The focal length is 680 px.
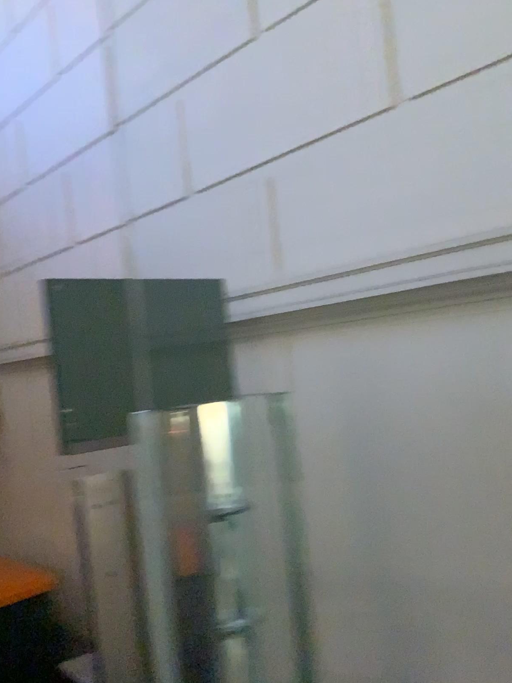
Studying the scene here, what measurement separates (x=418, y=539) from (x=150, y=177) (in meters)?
1.66

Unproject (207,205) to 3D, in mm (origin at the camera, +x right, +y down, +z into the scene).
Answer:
(-167, -471, 2371)

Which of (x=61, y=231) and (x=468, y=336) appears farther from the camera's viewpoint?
(x=61, y=231)

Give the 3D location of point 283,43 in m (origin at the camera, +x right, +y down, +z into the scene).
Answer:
(0.09, -0.93, 2.13)

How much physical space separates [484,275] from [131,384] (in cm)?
88

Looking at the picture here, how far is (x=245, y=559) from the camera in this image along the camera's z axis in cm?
217

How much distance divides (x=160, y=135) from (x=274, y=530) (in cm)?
151

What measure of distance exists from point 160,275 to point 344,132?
0.91 metres

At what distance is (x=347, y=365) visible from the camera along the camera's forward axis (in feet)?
6.43

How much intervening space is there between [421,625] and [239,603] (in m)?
0.62

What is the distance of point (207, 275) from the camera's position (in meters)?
2.31

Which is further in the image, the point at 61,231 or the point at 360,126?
the point at 61,231

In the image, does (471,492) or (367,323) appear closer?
(471,492)

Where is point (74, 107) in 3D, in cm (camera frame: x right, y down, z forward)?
(-81, -105, 306)

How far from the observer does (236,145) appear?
7.44 feet

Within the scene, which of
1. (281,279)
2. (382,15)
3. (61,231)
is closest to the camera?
(382,15)

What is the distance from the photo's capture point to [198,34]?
8.00 ft

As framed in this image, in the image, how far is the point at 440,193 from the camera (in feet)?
5.69

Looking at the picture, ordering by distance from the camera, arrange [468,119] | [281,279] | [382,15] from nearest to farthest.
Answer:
[468,119]
[382,15]
[281,279]

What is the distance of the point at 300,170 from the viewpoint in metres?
2.13

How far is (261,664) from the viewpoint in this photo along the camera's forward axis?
2175 mm

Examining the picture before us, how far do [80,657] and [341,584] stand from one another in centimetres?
76

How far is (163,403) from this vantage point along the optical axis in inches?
79.5
